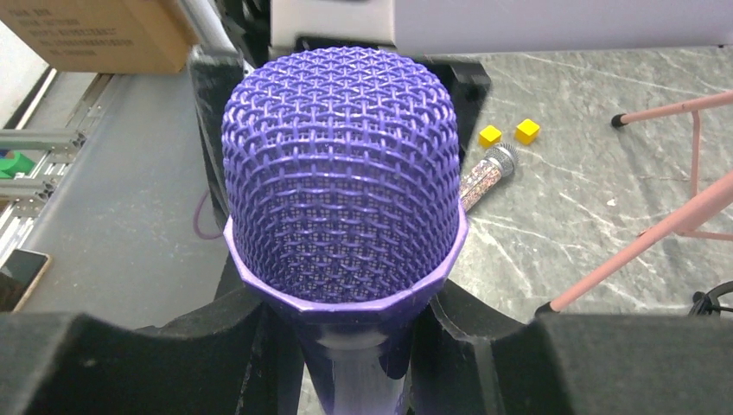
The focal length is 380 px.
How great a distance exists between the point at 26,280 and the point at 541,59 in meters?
0.948

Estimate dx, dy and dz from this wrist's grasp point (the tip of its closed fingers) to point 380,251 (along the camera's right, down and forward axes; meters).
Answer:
(0.007, -0.011, -0.087)

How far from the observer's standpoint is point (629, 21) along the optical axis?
0.672m

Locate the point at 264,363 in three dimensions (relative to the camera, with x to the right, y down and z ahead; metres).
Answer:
(-0.023, 0.034, 0.081)

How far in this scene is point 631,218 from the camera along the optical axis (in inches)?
20.31

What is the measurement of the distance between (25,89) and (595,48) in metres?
2.812

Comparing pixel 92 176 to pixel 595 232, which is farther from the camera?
pixel 92 176

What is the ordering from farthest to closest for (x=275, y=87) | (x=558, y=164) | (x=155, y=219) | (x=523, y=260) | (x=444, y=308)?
(x=155, y=219) > (x=558, y=164) > (x=523, y=260) > (x=444, y=308) > (x=275, y=87)

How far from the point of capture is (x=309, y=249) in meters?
0.062

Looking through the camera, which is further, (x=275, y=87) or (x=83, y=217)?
(x=83, y=217)

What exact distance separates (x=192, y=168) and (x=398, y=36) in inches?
18.56

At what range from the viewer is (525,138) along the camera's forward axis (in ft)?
1.943

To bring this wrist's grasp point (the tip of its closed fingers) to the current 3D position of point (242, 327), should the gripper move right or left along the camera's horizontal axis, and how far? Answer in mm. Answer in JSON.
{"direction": "left", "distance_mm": 19}

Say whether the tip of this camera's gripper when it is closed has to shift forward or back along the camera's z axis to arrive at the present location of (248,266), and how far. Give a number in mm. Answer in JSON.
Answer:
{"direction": "back", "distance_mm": 76}

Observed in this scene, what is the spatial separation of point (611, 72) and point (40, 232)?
3.395 feet

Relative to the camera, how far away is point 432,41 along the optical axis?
0.753m

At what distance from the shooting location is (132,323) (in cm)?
53.0

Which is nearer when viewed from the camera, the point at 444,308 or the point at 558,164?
the point at 444,308

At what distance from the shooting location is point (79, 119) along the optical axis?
0.778 m

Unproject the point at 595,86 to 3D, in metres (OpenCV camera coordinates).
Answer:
(0.383, -0.205, 0.642)

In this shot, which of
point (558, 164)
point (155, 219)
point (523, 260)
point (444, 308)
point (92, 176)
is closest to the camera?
point (444, 308)

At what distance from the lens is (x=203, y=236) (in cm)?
58.9

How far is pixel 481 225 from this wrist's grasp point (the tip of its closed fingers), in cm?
42.3

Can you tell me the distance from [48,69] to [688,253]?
3.055 metres

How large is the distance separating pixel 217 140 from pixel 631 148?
0.623 metres

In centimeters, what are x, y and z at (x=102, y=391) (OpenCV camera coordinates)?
(-2.8, 1.9, 3.8)

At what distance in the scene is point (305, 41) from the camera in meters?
0.172
